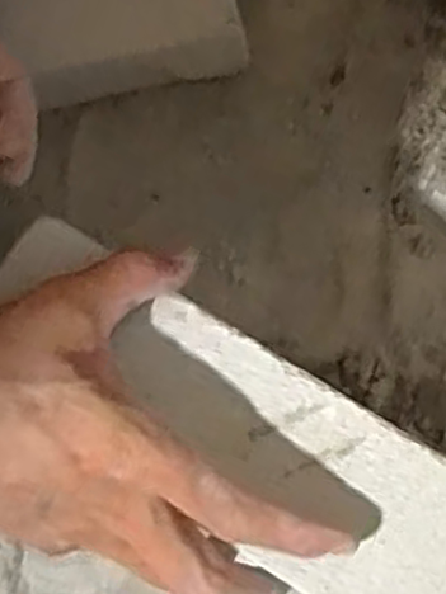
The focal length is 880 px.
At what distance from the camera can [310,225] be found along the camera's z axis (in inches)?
22.71

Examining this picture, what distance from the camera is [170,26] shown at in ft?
1.683

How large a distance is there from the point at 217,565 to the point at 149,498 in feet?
0.130

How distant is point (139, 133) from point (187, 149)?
3.5cm

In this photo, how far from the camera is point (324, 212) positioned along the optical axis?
575mm

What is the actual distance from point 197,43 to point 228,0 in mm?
32

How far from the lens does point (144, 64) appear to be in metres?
0.538

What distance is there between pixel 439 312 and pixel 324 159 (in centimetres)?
12.5

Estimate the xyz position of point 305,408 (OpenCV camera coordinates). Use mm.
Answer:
(34, 44, 360)

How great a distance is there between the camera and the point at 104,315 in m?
0.347

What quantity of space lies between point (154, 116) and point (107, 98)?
0.034m

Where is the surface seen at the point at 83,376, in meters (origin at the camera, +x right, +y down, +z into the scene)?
(-0.051, 0.028, 0.330)

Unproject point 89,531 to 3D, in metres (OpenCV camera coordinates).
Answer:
(-0.050, 0.088, 0.345)

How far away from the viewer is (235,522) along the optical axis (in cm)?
32.4

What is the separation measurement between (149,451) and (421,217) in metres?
0.309

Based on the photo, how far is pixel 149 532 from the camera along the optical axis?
1.100 feet

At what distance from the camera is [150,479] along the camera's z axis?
32.4 centimetres

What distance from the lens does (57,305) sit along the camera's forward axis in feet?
1.111
